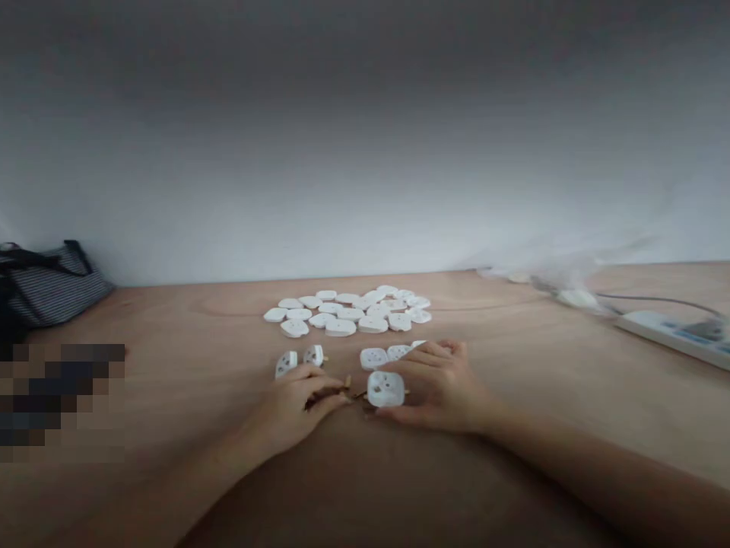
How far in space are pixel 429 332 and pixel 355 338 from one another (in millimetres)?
126

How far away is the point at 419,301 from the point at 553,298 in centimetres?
28.3

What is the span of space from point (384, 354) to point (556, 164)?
0.637 meters

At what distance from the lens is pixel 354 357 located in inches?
14.10

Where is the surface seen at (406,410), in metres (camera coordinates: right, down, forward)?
(0.040, 0.176, 0.240)

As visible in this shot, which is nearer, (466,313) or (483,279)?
(466,313)

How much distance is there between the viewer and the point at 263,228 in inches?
28.44

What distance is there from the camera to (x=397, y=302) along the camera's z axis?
0.511 meters

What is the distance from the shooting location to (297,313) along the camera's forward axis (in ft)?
1.530

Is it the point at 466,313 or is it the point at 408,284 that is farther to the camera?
the point at 408,284

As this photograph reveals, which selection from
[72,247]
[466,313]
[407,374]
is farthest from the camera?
[72,247]

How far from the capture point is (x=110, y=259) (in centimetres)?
81.1

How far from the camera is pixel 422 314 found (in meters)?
0.466

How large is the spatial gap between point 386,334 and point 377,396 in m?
0.152

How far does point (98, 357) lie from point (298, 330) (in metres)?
0.317

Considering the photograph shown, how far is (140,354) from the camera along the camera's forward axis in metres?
0.370

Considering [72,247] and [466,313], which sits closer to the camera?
[466,313]

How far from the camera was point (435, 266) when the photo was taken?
690 millimetres

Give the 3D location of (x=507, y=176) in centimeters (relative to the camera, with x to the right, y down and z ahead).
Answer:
(32.6, -29.7, 59.3)

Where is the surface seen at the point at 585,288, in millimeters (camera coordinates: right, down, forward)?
(429, 37, 508)

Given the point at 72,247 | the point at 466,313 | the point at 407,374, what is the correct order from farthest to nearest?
1. the point at 72,247
2. the point at 466,313
3. the point at 407,374

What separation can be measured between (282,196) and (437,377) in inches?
27.41

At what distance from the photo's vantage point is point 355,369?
334mm
